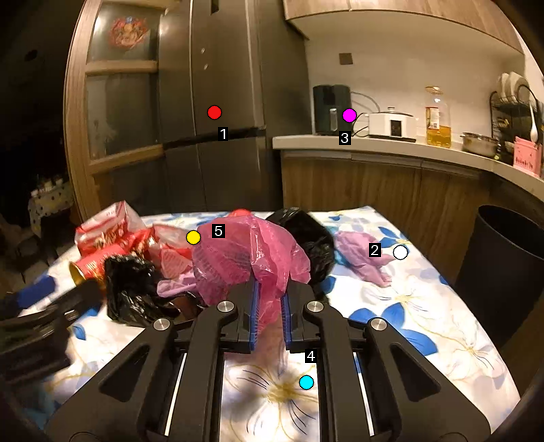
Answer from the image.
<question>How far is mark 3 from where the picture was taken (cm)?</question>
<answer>98.9 centimetres</answer>
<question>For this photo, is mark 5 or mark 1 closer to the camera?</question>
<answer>mark 5</answer>
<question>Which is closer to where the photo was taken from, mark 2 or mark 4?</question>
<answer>mark 4</answer>
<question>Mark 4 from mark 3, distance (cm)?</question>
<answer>118.5 centimetres</answer>
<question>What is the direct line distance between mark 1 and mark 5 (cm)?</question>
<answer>76.3 centimetres</answer>
